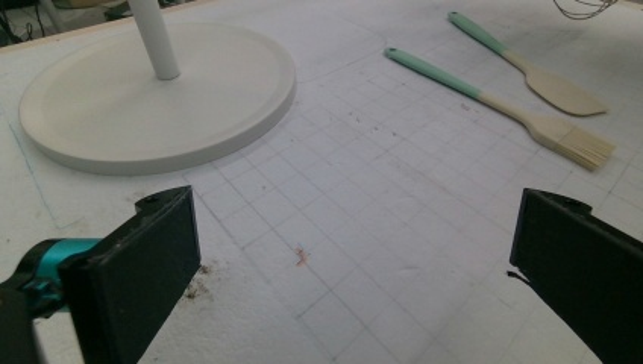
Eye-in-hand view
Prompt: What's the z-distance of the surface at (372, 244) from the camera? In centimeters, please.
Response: around 17.9 cm

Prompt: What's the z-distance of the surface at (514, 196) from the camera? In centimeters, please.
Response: around 20.4 cm

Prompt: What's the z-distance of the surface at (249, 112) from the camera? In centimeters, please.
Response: around 23.9 cm

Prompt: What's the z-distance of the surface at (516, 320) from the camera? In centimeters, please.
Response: around 15.2 cm

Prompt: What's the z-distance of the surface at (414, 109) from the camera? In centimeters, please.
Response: around 26.4 cm

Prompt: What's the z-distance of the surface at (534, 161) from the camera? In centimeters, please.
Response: around 22.6 cm

